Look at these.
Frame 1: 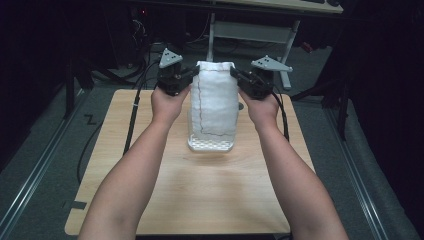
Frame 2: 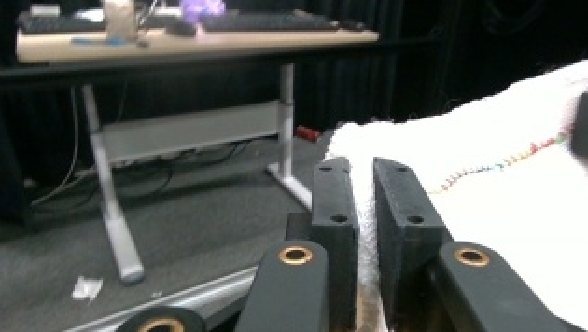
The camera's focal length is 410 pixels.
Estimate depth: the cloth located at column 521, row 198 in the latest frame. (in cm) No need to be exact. About 13 cm
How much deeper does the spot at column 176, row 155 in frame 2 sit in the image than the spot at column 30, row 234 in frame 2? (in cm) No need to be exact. About 56 cm
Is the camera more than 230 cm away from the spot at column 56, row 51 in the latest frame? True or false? False
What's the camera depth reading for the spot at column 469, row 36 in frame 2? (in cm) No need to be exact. About 132 cm
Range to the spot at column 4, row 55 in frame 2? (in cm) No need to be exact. About 156 cm
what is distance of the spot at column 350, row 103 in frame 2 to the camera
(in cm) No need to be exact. About 248 cm
